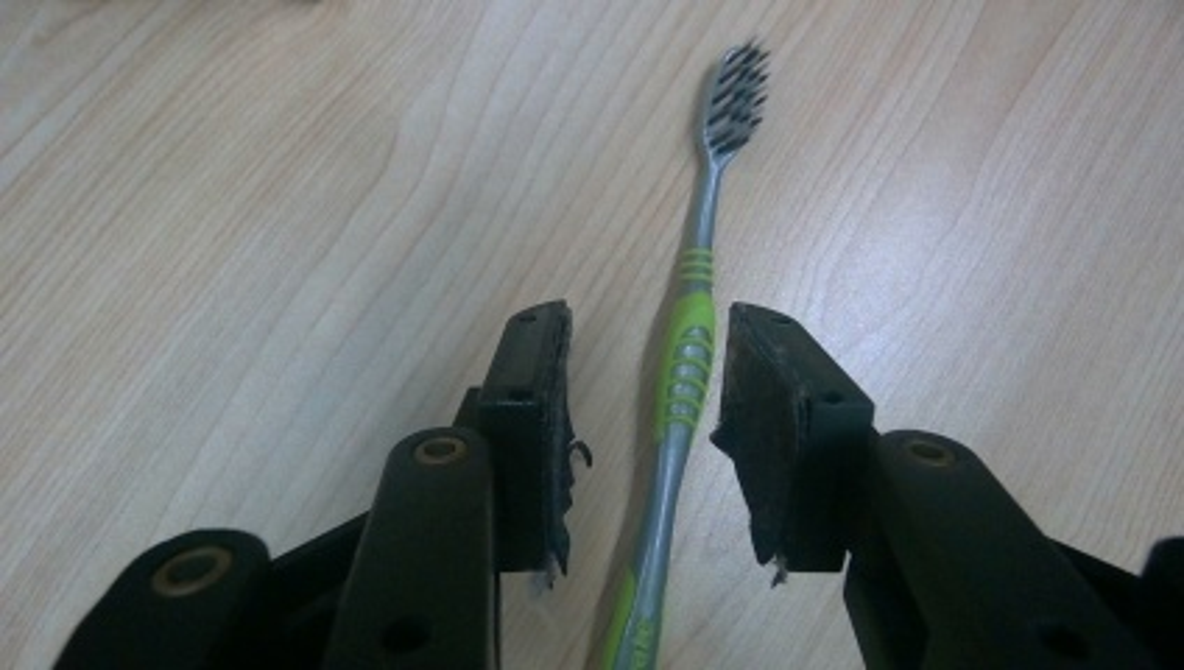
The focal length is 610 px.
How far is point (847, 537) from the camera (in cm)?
7.9
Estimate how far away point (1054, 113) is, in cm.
17.2
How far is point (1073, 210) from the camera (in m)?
0.169
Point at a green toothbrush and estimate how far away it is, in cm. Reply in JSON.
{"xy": [733, 96], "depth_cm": 15.3}
